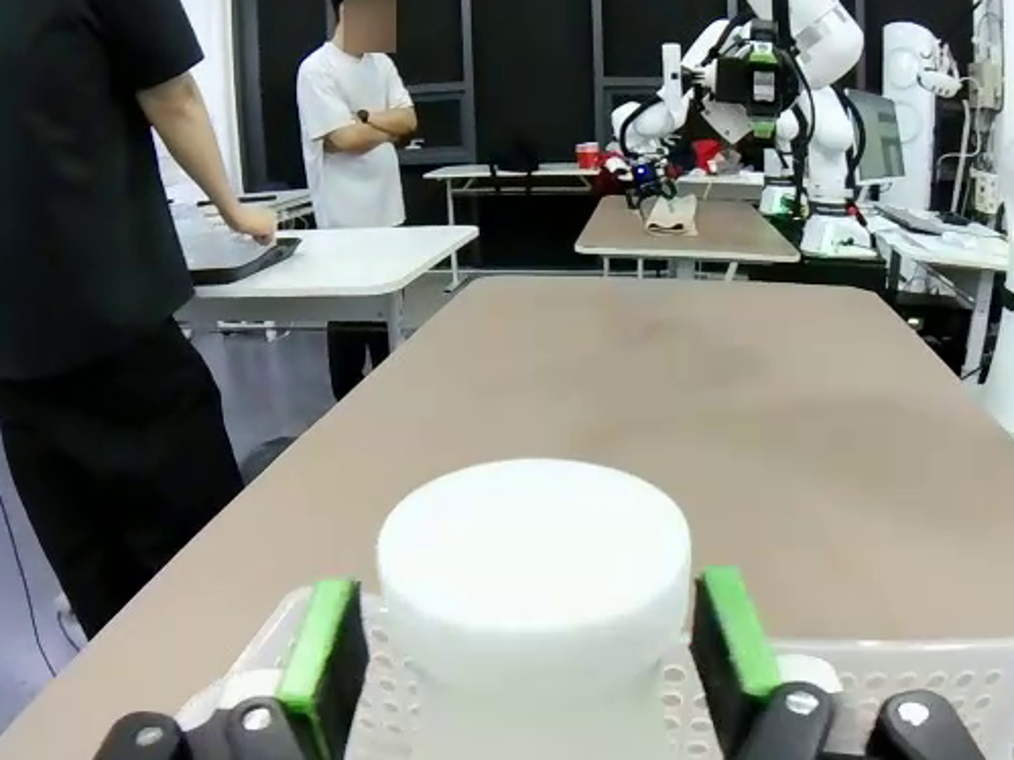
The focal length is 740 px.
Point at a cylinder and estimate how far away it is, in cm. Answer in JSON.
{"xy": [531, 574], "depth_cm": 11.6}
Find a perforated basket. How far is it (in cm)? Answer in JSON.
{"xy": [1010, 689], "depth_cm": 21.2}
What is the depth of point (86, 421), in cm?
90.8
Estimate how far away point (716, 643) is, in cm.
12.5
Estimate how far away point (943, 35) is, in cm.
371.7
